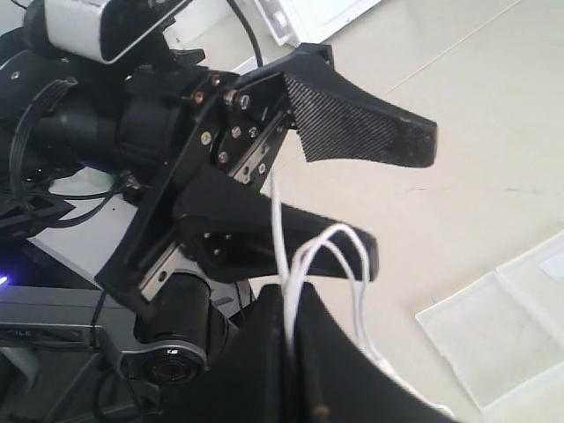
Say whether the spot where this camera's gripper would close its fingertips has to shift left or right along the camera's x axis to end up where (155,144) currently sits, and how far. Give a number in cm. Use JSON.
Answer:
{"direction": "left", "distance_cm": 5.9}

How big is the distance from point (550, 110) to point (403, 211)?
0.248m

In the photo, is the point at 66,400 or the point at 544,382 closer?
the point at 544,382

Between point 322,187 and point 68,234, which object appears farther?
point 68,234

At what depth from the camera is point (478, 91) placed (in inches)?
28.40

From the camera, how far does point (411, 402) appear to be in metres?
0.064

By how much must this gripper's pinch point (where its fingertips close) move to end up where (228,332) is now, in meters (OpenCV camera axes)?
(-0.054, 0.108, 0.326)

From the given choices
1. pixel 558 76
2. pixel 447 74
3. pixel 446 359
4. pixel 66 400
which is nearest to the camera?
pixel 446 359

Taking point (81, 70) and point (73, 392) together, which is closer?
point (81, 70)

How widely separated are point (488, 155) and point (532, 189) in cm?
9.0

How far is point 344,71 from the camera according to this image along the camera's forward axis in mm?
1015

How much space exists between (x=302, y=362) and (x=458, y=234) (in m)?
0.508

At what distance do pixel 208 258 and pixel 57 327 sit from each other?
0.824 ft

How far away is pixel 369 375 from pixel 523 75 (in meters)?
0.754

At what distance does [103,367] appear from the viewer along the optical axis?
1.800 m

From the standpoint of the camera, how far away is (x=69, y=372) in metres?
1.771

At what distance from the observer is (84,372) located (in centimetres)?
173.2

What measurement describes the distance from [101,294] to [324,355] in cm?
38.2

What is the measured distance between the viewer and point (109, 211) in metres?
1.301

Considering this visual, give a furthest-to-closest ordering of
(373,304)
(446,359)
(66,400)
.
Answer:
(66,400)
(373,304)
(446,359)

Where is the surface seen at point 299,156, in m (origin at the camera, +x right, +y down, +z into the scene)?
(0.037, -0.074, 0.843)

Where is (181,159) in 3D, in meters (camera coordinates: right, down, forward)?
(-0.043, -0.015, 0.188)

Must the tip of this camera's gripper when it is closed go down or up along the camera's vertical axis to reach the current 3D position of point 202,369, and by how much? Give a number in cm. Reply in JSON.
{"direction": "down", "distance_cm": 12.7}

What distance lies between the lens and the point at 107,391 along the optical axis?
5.569 feet

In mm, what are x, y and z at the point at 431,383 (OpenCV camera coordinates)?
(149, 186, 431)

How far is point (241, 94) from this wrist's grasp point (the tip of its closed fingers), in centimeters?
12.0

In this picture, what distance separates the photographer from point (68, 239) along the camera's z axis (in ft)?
4.073
